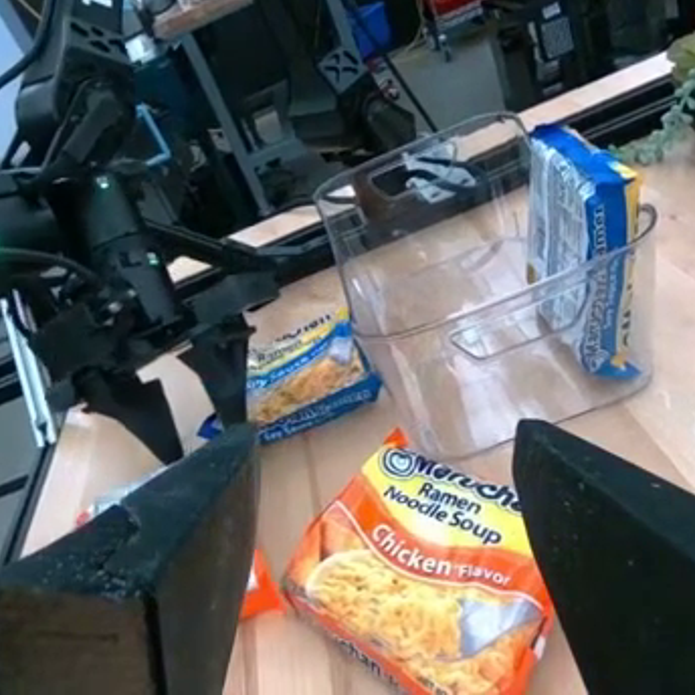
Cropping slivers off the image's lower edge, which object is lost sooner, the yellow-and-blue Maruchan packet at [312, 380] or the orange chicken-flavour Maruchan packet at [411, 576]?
the orange chicken-flavour Maruchan packet
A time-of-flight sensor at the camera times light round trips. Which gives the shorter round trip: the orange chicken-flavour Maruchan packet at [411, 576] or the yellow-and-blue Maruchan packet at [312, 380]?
the orange chicken-flavour Maruchan packet
